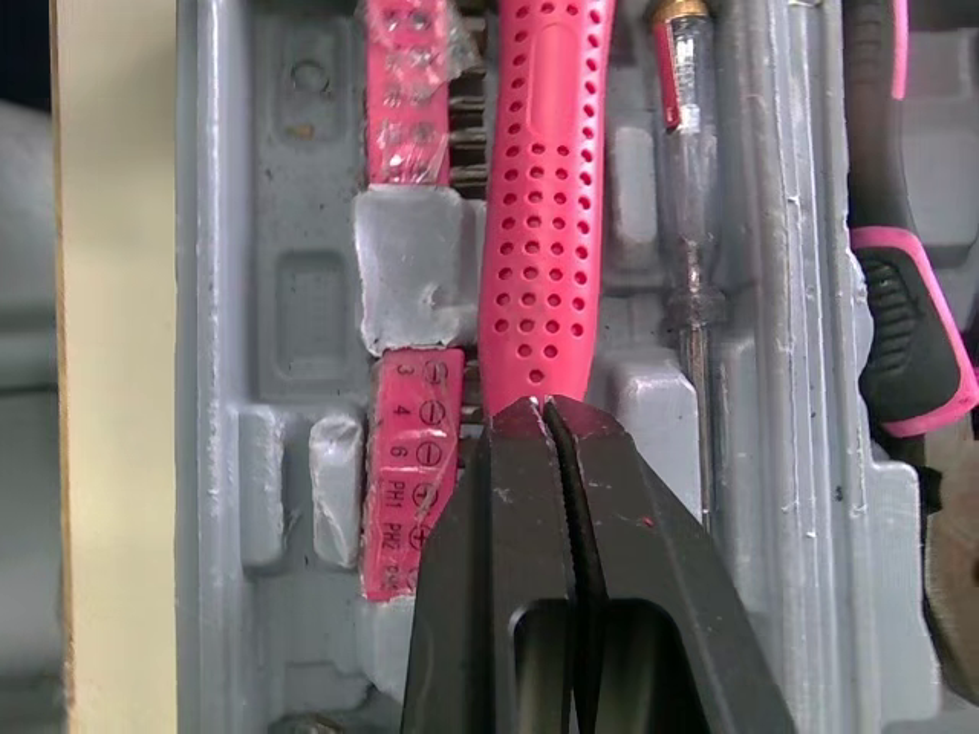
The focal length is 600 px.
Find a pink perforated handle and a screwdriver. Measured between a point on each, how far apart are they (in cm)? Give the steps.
Pink perforated handle: at (542, 253), depth ≈ 11.0 cm
Screwdriver: at (681, 22), depth ≈ 12.1 cm
Gap in the image plane ≈ 5.7 cm
Depth gap = 12.1 - 11.0 = 1.1 cm
Distance = √(gap in the image plane² + depth gap²) = √(5.7² + 1.1²) = 5.8 cm
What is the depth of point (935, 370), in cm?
11.9
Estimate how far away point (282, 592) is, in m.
0.119
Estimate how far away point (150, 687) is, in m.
0.131
